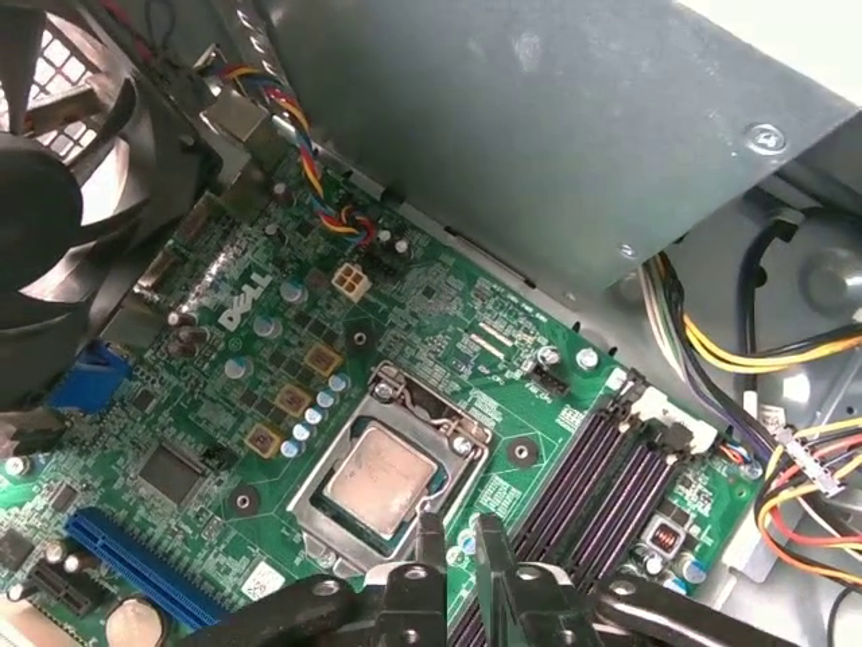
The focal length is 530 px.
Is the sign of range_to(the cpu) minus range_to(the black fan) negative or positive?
positive
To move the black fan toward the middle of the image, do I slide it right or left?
right
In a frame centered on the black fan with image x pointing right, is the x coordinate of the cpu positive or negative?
positive
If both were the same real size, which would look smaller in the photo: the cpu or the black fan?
the cpu
